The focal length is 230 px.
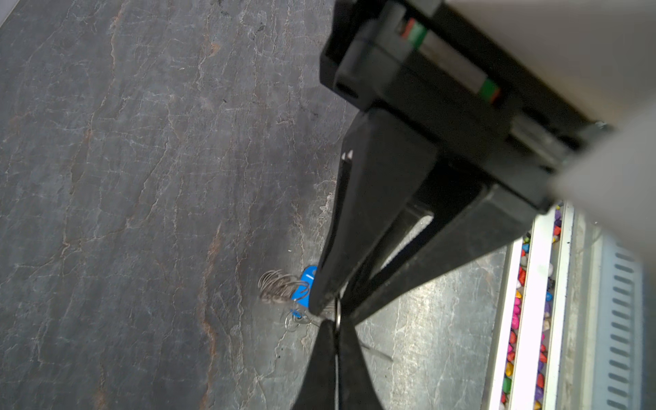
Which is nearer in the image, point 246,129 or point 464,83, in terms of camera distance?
point 464,83

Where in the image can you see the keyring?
(338, 314)

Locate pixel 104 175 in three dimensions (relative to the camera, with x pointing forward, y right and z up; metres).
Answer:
(0.267, -0.264, 0.029)

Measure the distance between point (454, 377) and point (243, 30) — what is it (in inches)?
17.56

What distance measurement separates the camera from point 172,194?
10.25 inches

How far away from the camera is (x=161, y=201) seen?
0.849 feet

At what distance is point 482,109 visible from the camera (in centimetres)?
6.2

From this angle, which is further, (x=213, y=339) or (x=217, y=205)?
(x=217, y=205)

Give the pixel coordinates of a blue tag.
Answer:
(309,278)

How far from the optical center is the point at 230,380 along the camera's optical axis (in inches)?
8.69

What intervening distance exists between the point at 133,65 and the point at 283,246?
0.30 metres

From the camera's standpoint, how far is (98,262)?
0.25m

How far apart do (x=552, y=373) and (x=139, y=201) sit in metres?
0.46

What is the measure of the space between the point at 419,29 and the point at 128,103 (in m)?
0.36

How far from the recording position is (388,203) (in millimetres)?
72

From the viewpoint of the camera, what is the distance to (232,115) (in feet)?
0.92

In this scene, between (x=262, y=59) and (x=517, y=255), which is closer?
(x=517, y=255)

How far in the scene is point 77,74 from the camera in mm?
296

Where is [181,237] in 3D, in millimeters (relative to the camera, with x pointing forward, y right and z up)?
(250, -163, -36)
